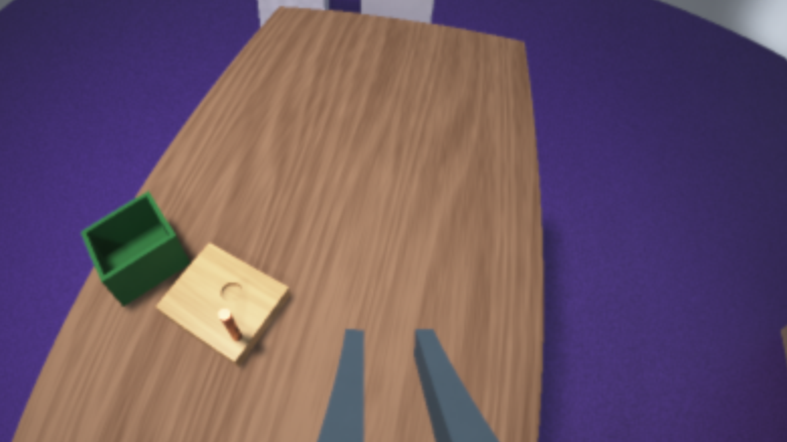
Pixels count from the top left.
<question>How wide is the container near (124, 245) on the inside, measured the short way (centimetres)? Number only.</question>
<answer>7</answer>
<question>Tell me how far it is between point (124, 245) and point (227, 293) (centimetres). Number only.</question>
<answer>16</answer>
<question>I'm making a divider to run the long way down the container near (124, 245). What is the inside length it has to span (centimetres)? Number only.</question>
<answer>8</answer>
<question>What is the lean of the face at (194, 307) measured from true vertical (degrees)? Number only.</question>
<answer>90</answer>
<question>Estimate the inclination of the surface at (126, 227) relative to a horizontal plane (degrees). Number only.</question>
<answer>89</answer>
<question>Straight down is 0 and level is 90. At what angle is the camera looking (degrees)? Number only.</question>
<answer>38</answer>
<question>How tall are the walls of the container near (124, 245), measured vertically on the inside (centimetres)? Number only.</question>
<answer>5</answer>
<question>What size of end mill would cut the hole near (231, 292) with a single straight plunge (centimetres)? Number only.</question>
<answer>2</answer>
